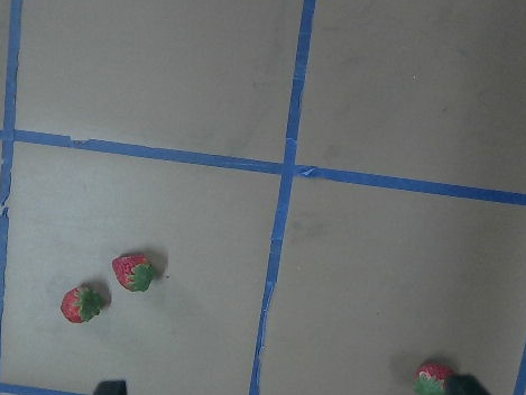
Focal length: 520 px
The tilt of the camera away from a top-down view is 8 degrees.
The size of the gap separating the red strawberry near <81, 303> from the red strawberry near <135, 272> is 2.7 cm.
